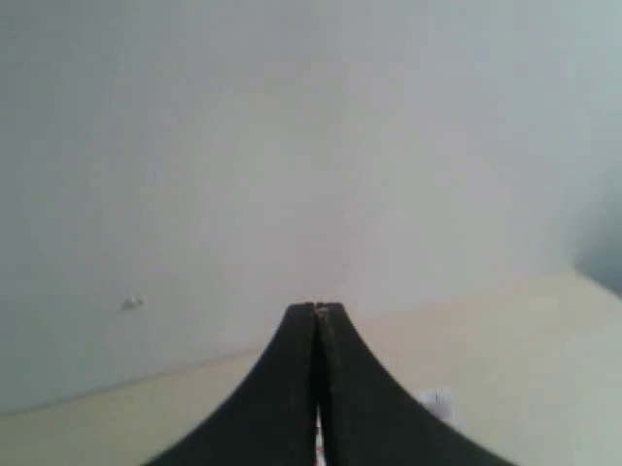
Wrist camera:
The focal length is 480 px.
Prompt: Does the spot at pixel x=359, y=209 sit beyond the 34cm mark from the camera?
Response: Yes.

Prompt: So how far away from us is the spot at pixel x=19, y=113 in this picture, in cm? No need to be exact.
Response: 44

Prompt: Distance of the spot at pixel x=190, y=276 from the lens, in cm? No need to be exact.
Response: 61

Prompt: Which one's nearer, the spot at pixel x=186, y=18 or the spot at pixel x=550, y=126?
Response: spot at pixel x=186, y=18

Prompt: How far is the spot at pixel x=153, y=60 from where the picture was taken, in cm? No need to be exact.
Response: 46

Prompt: Estimate the distance from the camera to the spot at pixel x=585, y=187. (Unit: cm) No need to be exact.
Response: 89

Prompt: Tell me how far it is between the spot at pixel x=186, y=18 and the spot at pixel x=153, y=60. (Unit: cm) No need to be exact.
Response: 5

